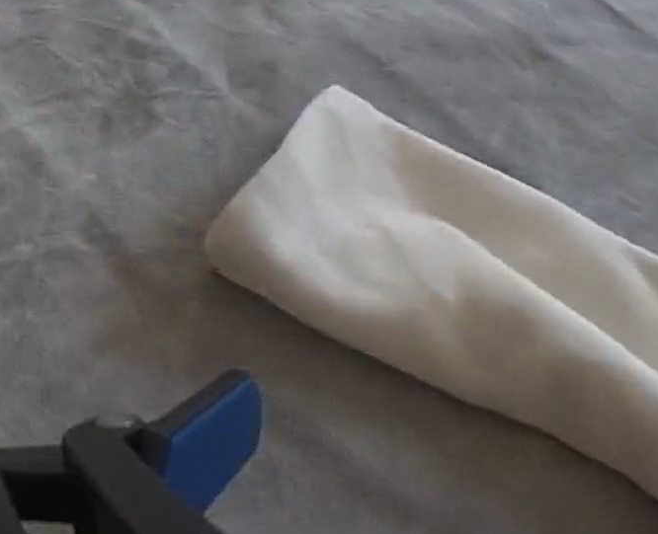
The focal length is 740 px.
[request] how far away is the spot at pixel x=328, y=363 from the camera in this shot
Give it in centimetres. Return JSON.
[reply] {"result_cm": 19.6}
[request] Tell me which of the spot at pixel x=537, y=472 and the spot at pixel x=113, y=63 is more distant from the lens. Return JSON.
[reply] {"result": "spot at pixel x=113, y=63"}
[request] What's the spatial distance between the spot at pixel x=631, y=340 and the spot at pixel x=537, y=472? Give it in centimetres. Return JSON.
[reply] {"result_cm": 4.8}
